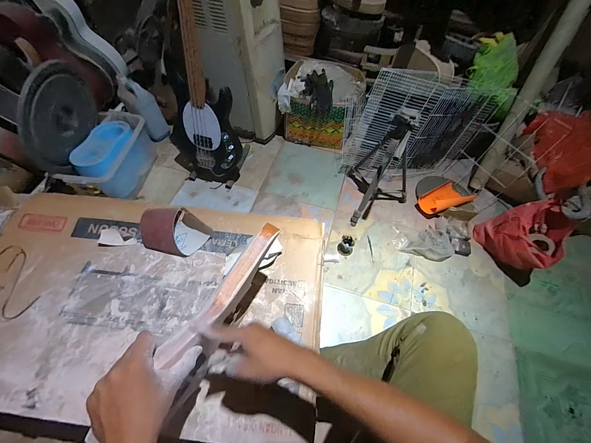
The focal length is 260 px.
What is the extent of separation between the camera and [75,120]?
42.93 inches

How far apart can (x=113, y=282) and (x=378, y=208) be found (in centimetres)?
114.7

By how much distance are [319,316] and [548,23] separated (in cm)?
154.2

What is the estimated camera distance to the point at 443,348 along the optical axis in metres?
0.455

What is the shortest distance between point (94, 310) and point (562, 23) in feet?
5.746

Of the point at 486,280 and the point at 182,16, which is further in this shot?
the point at 486,280

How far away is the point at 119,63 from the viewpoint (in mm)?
1434

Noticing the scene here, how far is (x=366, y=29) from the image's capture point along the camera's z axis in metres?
1.309

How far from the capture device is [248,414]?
21.74 inches

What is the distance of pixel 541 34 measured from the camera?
3.771ft

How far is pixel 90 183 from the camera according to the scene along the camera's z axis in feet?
3.655

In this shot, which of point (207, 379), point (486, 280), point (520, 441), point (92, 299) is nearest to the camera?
point (207, 379)

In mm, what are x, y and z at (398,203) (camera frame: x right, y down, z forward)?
(513, -91, 1316)

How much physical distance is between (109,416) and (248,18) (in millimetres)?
1230

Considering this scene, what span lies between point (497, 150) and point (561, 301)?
0.697 meters

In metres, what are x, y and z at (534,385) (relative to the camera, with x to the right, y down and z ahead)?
(0.859, 0.589, 0.950)

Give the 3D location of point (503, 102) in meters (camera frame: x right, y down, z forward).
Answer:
(0.909, -0.521, 1.158)

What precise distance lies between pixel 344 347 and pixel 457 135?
116.9 cm

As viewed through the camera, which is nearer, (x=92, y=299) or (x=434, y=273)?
(x=92, y=299)

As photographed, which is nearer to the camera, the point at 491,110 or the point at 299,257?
the point at 299,257

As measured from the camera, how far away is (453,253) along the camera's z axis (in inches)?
45.78

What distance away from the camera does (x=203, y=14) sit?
1019 millimetres

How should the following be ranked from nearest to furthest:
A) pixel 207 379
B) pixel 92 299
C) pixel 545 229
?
pixel 207 379 → pixel 92 299 → pixel 545 229
